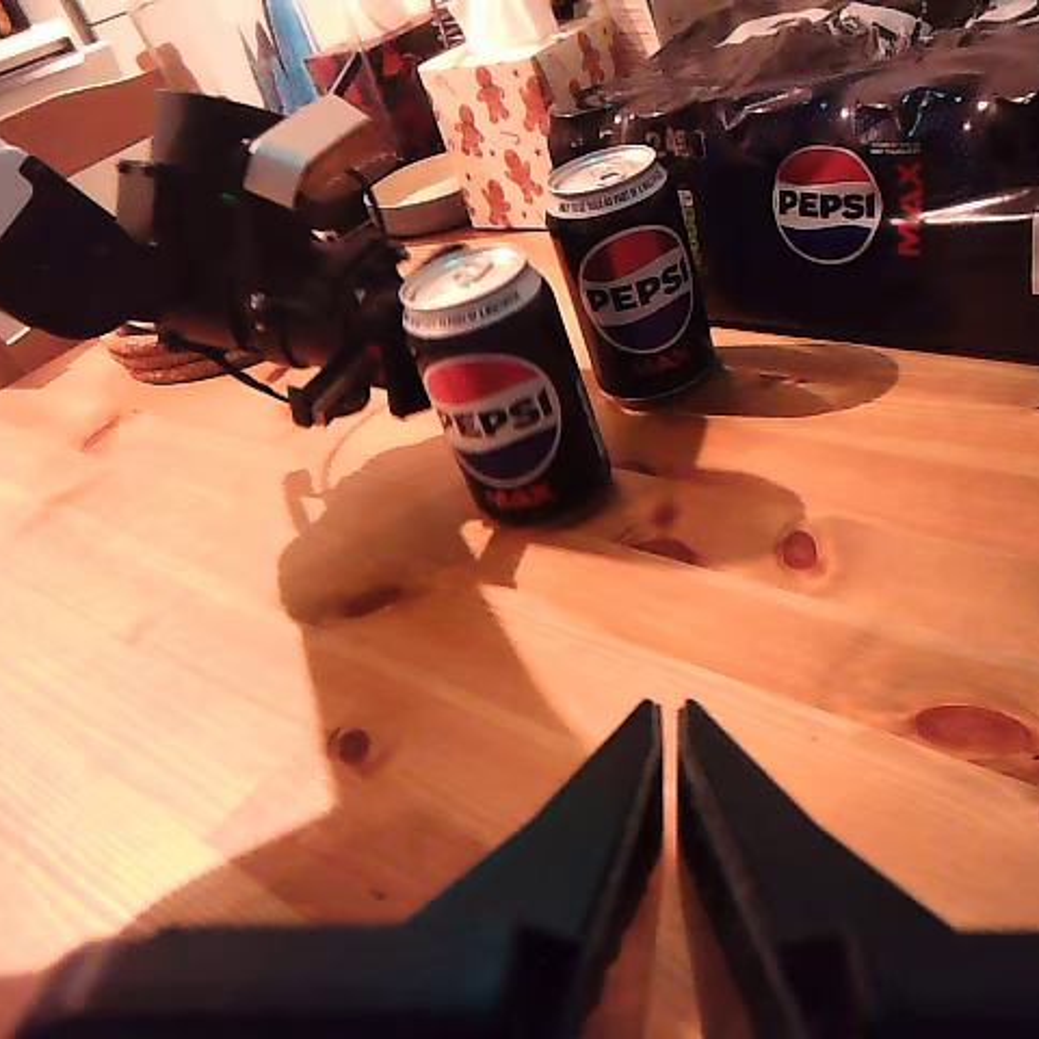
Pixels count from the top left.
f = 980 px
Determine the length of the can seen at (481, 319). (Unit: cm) 12.4 cm
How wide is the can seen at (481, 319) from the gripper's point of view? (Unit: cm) 6.1 cm
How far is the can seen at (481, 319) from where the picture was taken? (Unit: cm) 37.1 cm
